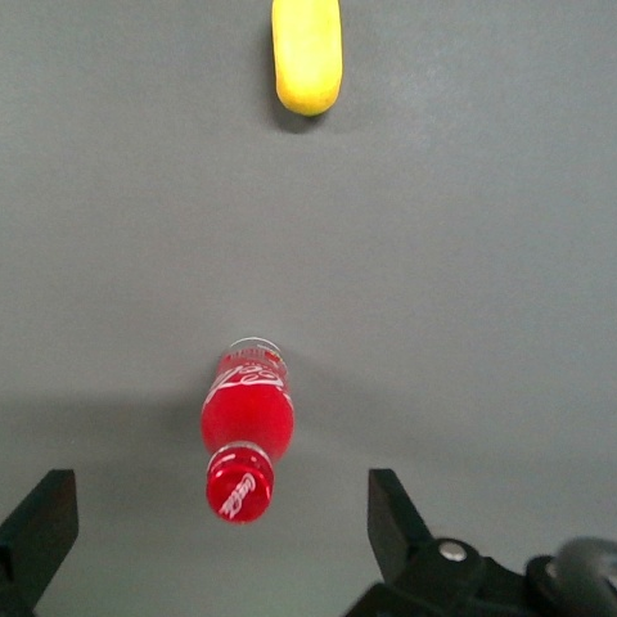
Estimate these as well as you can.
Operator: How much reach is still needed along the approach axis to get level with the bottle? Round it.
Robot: about 4 inches
